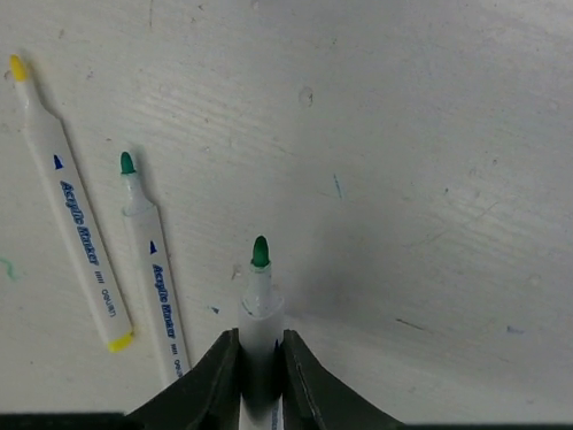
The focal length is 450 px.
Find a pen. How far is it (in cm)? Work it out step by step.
Position in the image: (44, 136)
Opposite edges: (17, 56), (119, 349)
Span in the image = √((119 − 17)² + (349 − 56)²) = 310 px
True span ≈ 11.2 cm
Distance = focal length × true span ÷ span in the image = 450 × 11.2 ÷ 310 = 16.3 cm
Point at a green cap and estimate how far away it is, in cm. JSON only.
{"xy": [261, 259], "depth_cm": 11.9}
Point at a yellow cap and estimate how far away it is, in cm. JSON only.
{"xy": [18, 69], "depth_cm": 14.1}
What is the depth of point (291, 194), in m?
0.144
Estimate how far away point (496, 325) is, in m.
0.148
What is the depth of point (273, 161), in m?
0.140
